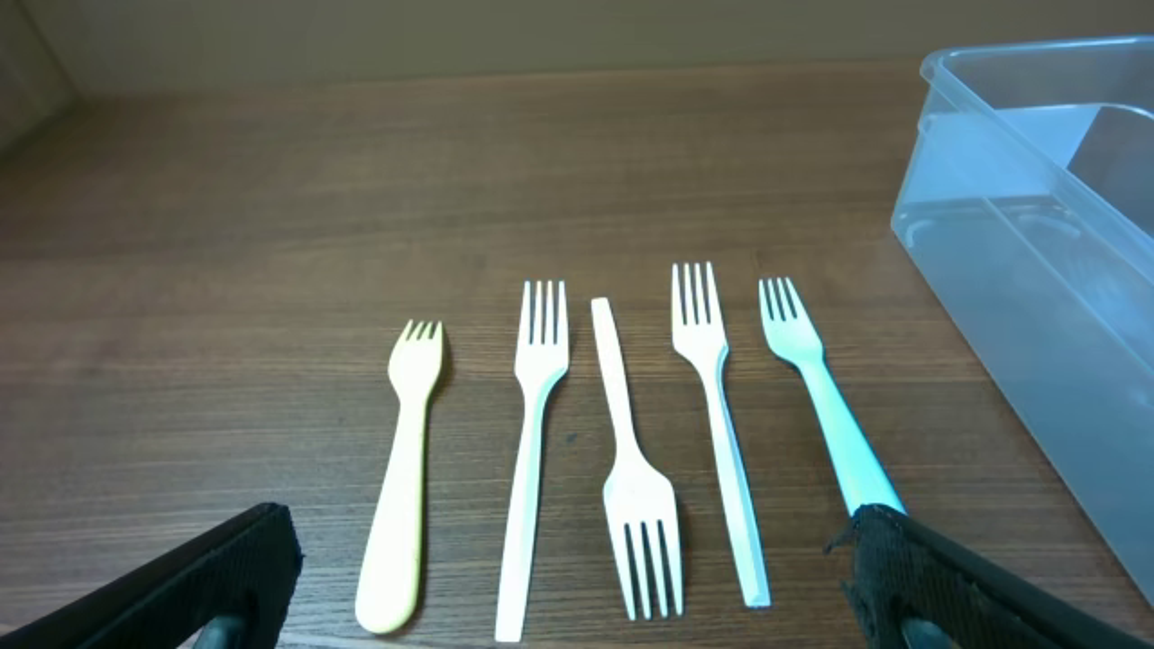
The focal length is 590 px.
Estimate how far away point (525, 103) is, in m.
0.513
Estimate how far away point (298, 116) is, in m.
0.523
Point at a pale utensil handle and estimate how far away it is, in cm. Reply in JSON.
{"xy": [727, 453], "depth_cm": 25.2}
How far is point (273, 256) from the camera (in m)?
0.374
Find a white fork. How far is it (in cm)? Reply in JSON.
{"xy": [695, 303], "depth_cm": 32.0}
